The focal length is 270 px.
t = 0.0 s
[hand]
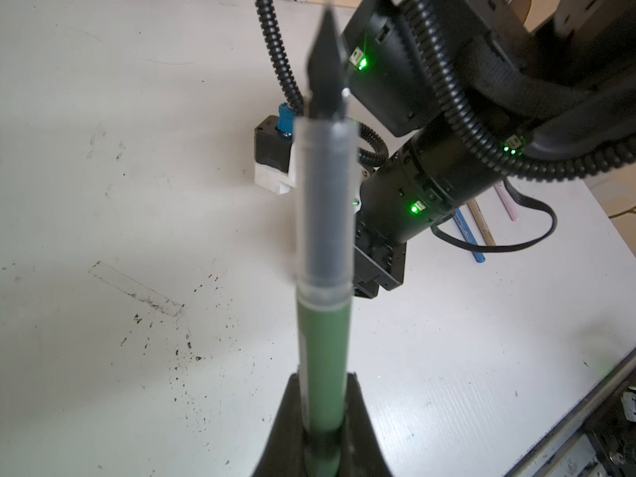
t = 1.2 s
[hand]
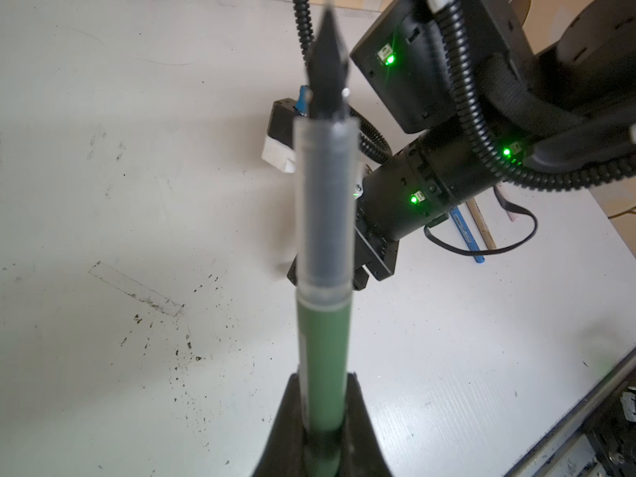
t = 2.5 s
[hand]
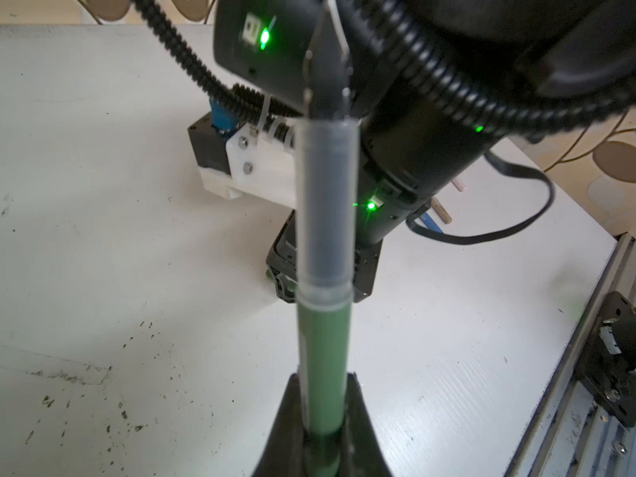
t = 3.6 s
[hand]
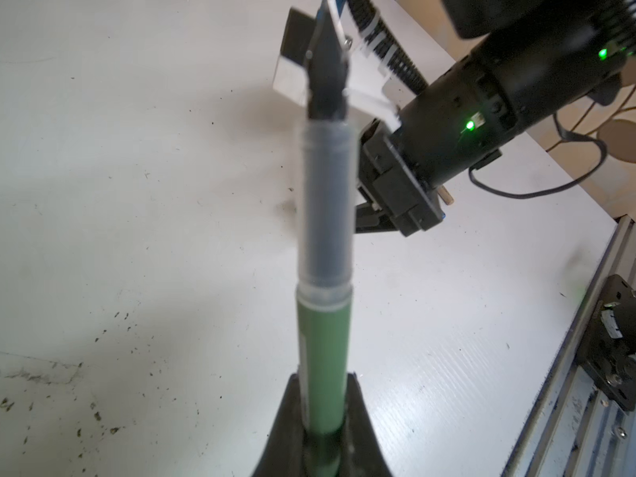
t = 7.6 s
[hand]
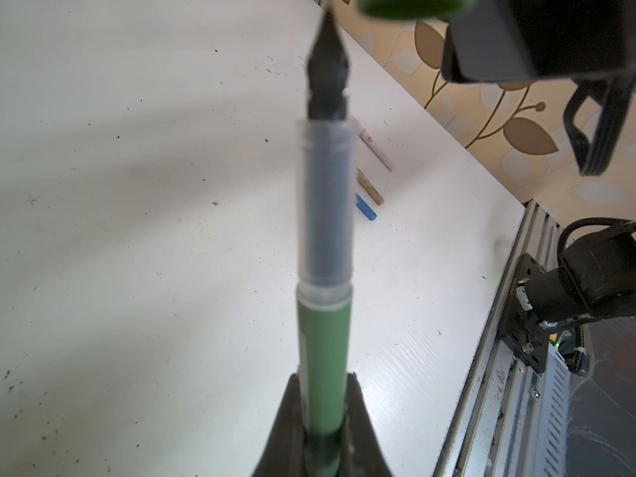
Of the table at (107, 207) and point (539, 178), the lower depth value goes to the table at (107, 207).
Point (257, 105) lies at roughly 0.388 m from the camera.
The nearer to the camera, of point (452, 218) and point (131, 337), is point (131, 337).
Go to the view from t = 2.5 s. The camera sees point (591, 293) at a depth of 0.402 m.
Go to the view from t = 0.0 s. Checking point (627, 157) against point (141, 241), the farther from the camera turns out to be point (141, 241).
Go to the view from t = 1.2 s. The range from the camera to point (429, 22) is 0.130 m.
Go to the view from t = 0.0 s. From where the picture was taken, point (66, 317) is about 0.226 m away.
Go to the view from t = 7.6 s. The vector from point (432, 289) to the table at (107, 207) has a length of 0.364 m.
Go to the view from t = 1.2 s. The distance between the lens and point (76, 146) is 0.278 m.
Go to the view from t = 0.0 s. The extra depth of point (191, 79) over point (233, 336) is 0.093 m.
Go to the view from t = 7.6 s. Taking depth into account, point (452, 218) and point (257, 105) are 0.349 m apart.
